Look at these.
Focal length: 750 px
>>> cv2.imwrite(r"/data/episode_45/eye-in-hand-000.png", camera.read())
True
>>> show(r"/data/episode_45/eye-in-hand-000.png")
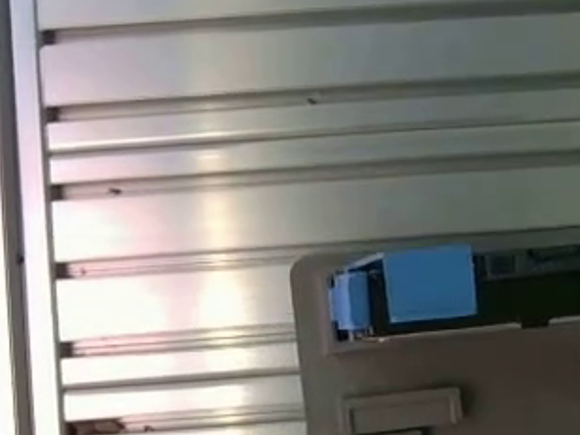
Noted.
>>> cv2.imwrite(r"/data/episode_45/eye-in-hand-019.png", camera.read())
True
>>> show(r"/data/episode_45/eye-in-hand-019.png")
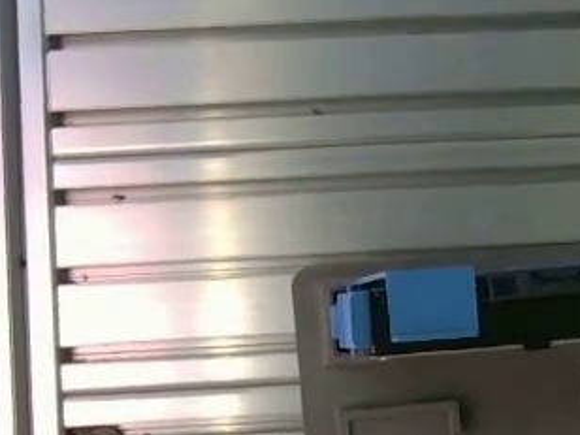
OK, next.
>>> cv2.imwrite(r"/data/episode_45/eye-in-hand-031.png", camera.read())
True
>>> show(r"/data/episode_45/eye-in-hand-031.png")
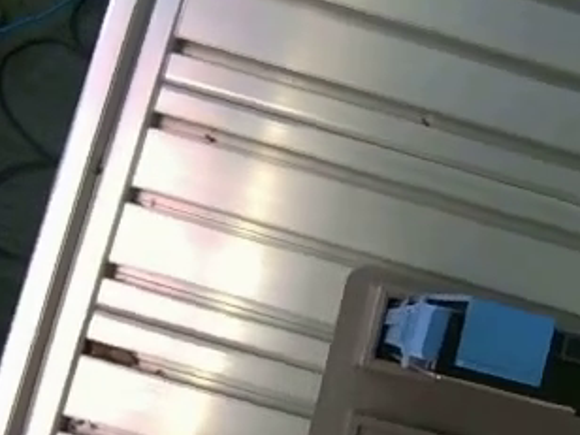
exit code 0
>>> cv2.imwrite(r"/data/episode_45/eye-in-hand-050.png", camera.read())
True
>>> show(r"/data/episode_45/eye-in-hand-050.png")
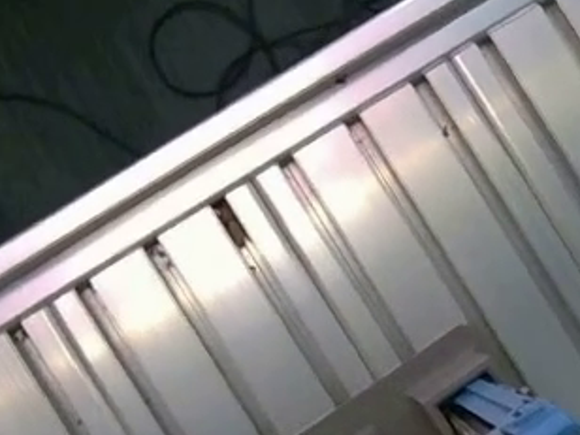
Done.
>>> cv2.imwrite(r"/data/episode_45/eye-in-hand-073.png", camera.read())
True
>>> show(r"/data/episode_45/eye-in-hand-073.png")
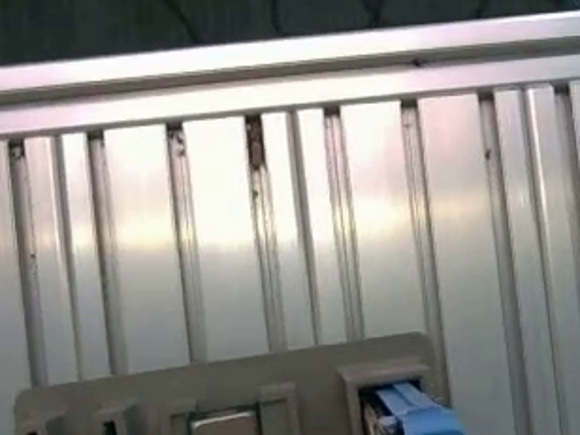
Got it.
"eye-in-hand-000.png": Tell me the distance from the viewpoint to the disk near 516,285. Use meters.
About 0.218 m.

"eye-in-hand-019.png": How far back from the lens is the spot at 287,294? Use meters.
About 0.374 m.

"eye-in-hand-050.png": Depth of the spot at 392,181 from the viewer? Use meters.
About 0.386 m.

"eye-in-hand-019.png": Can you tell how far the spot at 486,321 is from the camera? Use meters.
About 0.216 m.

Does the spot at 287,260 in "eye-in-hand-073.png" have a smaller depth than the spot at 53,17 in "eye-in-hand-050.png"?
Yep.

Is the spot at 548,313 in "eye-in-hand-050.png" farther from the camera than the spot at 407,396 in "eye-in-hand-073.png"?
Yep.

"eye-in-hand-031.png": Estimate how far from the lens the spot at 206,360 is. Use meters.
About 0.373 m.

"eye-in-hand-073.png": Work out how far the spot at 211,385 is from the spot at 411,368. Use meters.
About 0.097 m.

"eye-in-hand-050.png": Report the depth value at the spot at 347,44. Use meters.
About 0.391 m.

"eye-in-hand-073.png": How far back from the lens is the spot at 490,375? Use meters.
About 0.365 m.

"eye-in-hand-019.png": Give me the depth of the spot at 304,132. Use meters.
About 0.387 m.

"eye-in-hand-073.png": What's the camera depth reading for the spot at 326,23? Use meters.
About 1.263 m.

